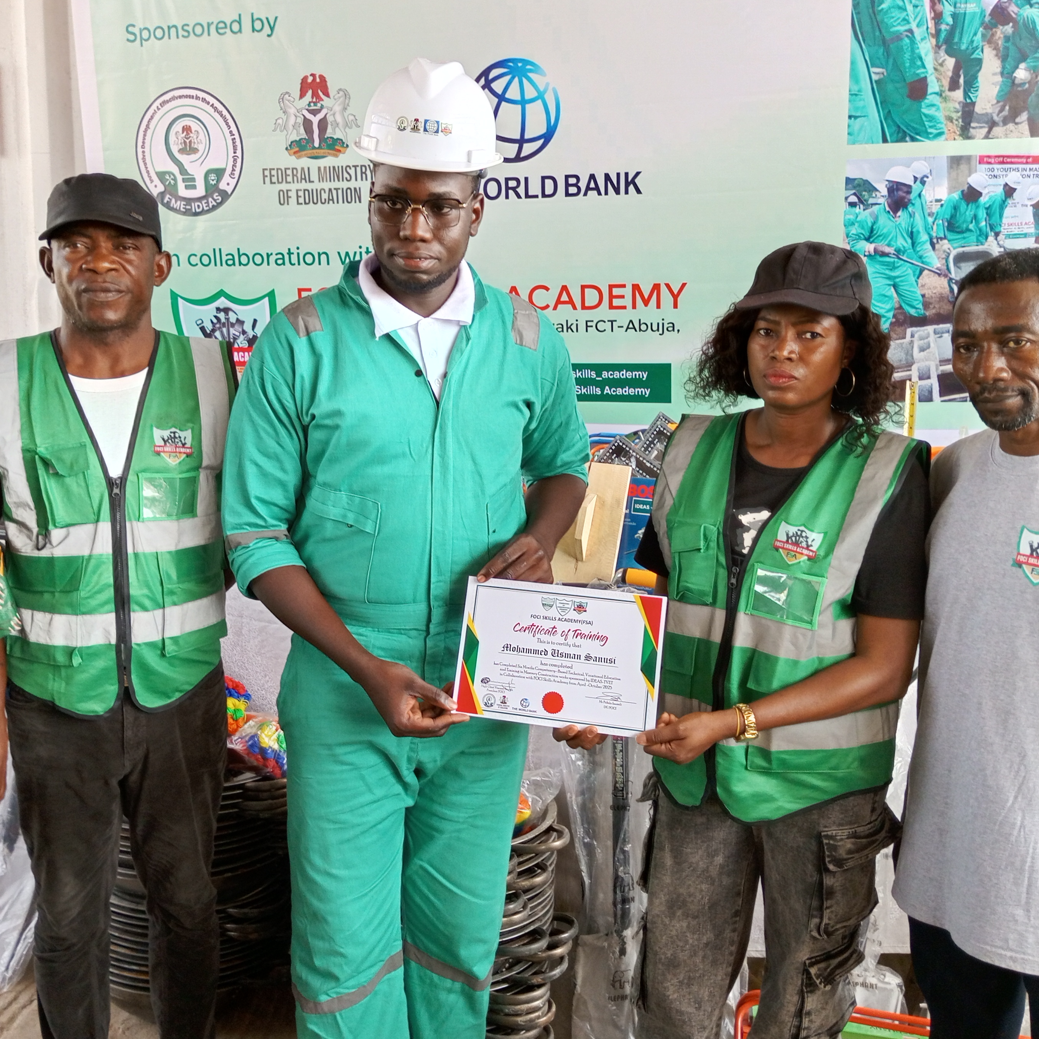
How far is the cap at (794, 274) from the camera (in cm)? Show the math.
Edges: (743, 297), (870, 306)
Actual span: about 18.7 cm
Span in pixels = sqrt((870 - 743)^2 + (306 - 297)^2) = 127 px
Focal length: about 1210 px
Depth = focal length * actual span / span in pixels = 1210 * 18.7 / 127 = 178.2 cm
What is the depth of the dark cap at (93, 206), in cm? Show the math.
Edges: (47, 204), (159, 212)
Actual span: about 18.3 cm
Span in pixels = sqrt((159 - 47)^2 + (212 - 204)^2) = 112 px
Depth = focal length * actual span / span in pixels = 1210 * 18.3 / 112 = 197.7 cm
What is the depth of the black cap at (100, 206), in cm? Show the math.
Edges: (47, 204), (158, 212)
Actual span: about 18.1 cm
Span in pixels = sqrt((158 - 47)^2 + (212 - 204)^2) = 111 px
Depth = focal length * actual span / span in pixels = 1210 * 18.1 / 111 = 197.3 cm
